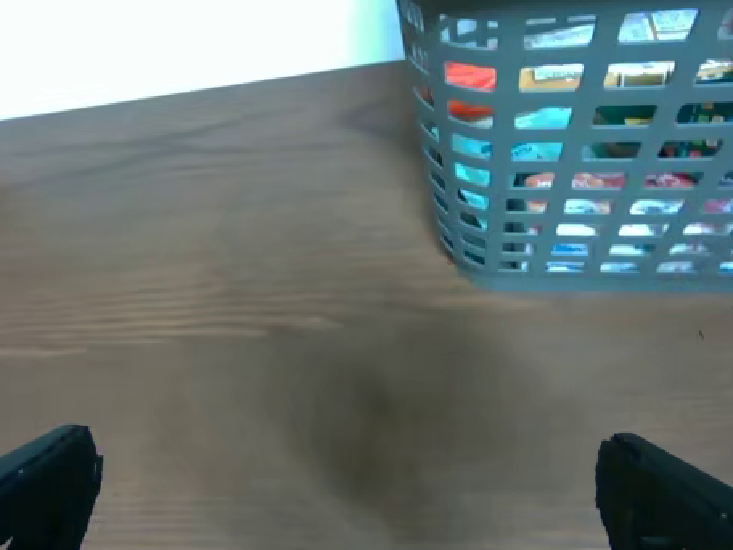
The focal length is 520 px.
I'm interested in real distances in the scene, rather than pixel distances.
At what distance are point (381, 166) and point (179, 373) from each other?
26.6 centimetres

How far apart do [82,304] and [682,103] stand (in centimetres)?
46.1

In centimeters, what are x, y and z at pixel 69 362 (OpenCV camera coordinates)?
(-24.5, 7.2, 42.0)

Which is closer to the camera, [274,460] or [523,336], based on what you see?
[274,460]

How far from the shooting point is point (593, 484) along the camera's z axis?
32.5 centimetres

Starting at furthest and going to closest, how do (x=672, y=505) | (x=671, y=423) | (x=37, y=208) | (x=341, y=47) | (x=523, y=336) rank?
1. (x=341, y=47)
2. (x=37, y=208)
3. (x=523, y=336)
4. (x=671, y=423)
5. (x=672, y=505)

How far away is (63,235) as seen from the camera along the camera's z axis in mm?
508

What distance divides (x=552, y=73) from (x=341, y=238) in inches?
10.22

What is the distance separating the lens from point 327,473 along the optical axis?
0.35m

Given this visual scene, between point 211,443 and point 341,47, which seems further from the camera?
point 341,47

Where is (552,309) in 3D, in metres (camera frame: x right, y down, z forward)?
(0.139, 0.026, 0.398)

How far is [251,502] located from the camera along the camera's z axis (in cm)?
34.1

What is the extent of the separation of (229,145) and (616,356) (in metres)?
0.42

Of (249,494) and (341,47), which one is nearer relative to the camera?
(249,494)

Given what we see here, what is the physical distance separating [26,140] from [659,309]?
2.268 ft

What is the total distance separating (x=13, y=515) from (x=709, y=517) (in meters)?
0.09

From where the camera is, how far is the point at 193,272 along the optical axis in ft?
1.51

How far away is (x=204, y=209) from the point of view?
1.652ft

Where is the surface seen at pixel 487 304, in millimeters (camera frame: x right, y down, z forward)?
(93, 23, 406)

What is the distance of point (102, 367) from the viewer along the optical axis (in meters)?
0.41

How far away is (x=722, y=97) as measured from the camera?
0.23 meters

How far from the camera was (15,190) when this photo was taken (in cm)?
55.9

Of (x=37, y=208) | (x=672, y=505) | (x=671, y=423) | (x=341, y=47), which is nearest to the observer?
(x=672, y=505)
